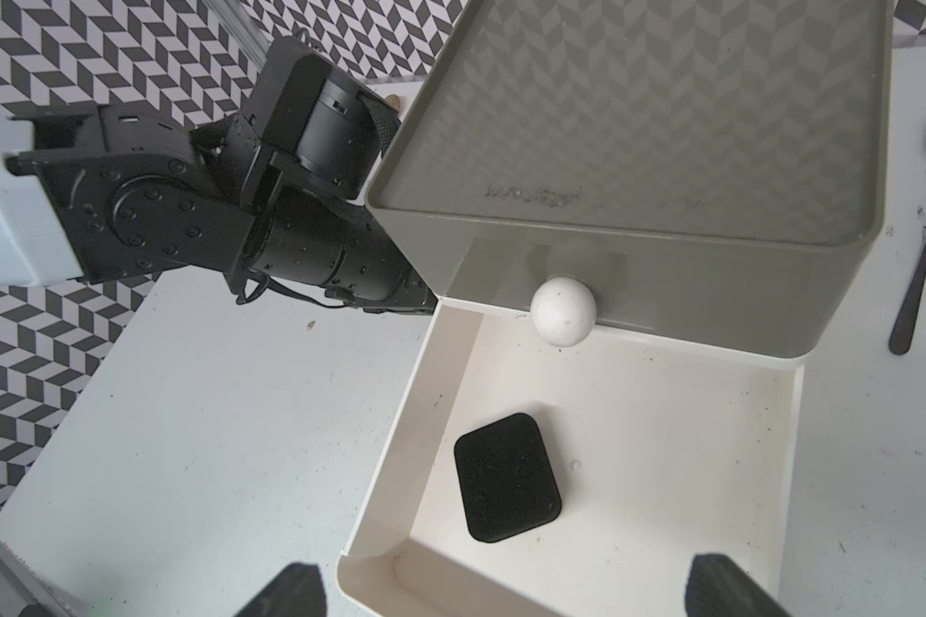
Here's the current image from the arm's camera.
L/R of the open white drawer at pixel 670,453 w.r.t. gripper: right
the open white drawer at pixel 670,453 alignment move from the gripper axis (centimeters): 10.4 right; 9.0 down
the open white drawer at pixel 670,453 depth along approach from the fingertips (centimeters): 13.5
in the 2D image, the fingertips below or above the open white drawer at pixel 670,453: below
